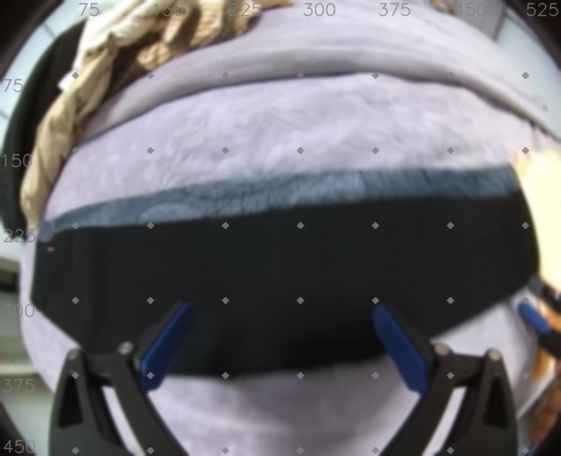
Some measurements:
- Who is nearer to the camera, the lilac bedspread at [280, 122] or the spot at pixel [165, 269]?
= spot at pixel [165, 269]
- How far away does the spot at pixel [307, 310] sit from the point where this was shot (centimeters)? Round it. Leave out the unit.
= 14
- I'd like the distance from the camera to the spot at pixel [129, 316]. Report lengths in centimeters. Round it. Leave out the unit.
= 15
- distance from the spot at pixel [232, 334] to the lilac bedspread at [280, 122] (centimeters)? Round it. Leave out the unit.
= 19
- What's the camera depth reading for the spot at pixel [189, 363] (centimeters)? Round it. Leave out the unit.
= 14
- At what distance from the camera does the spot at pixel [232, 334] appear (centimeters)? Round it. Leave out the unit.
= 14
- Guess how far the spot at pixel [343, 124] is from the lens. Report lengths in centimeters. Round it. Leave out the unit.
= 18
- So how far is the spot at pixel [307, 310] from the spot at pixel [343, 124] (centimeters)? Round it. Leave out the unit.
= 17
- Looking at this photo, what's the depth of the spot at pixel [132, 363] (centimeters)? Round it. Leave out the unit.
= 6
